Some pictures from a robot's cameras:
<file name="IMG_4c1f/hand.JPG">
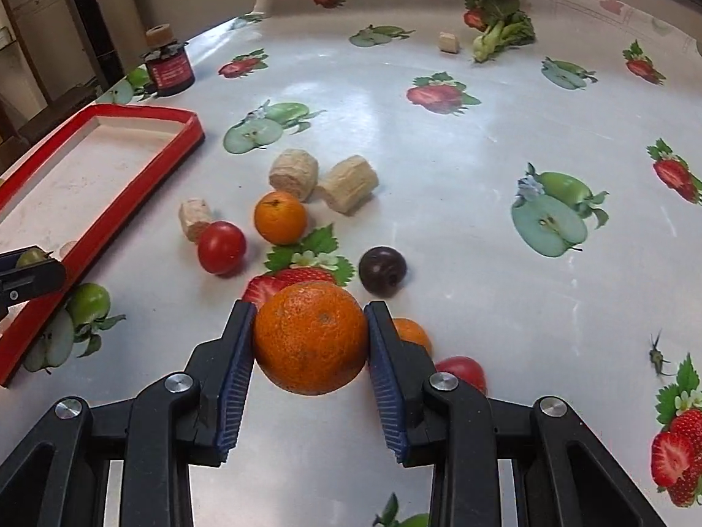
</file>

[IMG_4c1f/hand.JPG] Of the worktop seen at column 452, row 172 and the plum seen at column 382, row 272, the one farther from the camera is the worktop.
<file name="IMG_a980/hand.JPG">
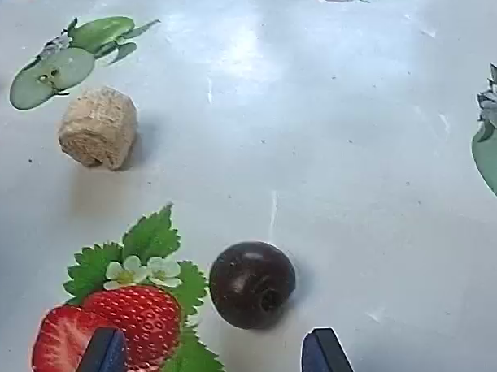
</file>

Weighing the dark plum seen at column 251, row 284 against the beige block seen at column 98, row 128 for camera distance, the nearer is the dark plum.
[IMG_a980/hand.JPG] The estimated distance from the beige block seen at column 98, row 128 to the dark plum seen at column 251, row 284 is 9.5 cm.
